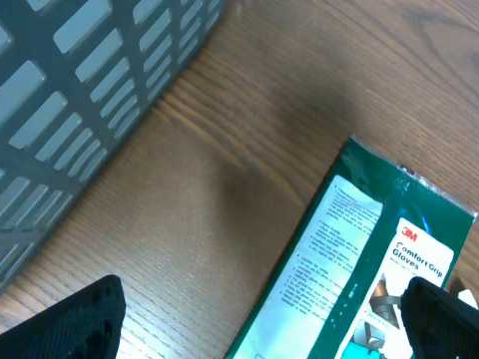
- If I want the fingers aimed exactly at the grey basket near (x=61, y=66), how do I shift them without going forward? Report lengths in m.
= left 0.073, up 0.058
- Quick check: fingertips to the package, along the approach axis, how far? Report lengths in m. Number only.
= 0.162
- Is the package rightward of where the gripper currently is?
= Yes.
